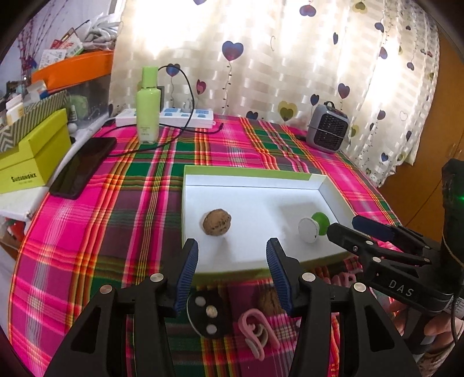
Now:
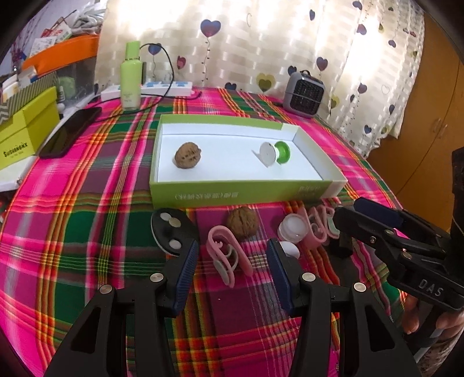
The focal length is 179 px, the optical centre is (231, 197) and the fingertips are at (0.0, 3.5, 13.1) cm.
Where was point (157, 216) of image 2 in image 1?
[193, 302]
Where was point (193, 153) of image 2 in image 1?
[223, 223]
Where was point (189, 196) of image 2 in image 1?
[223, 279]
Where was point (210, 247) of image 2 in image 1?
[244, 329]
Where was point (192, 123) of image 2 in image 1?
[218, 176]
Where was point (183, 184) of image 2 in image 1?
[218, 272]
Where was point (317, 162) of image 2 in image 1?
[339, 213]
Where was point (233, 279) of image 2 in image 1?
[263, 354]
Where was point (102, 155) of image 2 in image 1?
[120, 206]
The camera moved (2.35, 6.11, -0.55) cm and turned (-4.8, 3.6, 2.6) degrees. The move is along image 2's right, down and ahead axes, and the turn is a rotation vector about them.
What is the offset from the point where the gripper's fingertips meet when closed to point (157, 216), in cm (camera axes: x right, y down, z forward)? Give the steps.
Match in image 1: (193, 302)
Lens distortion: too large to triangulate
Estimated depth ≈ 13.4 cm
Right of the camera ≈ -5.9 cm
Down from the camera ≈ 1.5 cm
Offset = (right, down, depth) − fingertips = (-5.9, 1.5, 13.4) − (0.0, 3.5, 13.1) = (-5.9, -2.0, 0.3) cm
If I closed now, would that point be between the fingertips? no
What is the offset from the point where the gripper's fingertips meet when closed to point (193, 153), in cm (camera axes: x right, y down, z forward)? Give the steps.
Match in image 1: (223, 223)
Lens distortion: small
Corrected for the turn = (223, 223) rotated by (4.8, -3.6, -2.6) degrees = (213, 209)
Parallax in y = 209 − 153 = 56 px
Pixels from centre = 209 − 197 = 12 px
Depth = (focal length × move down − pixels from centre × move ahead) ÷ parallax = (179 × 6.11 − 12 × (-0.55)) ÷ 56 = (1093.69 − (-6.6)) ÷ 56 = 1100.29 ÷ 56 = 19.6 cm
Right of the camera ≈ -4.4 cm
Down from the camera ≈ -5.0 cm
Offset = (right, down, depth) − fingertips = (-4.4, -5.0, 19.6) − (0.0, 3.5, 13.1) = (-4.4, -8.5, 6.5) cm
If I closed now, would that point be between the fingertips? no
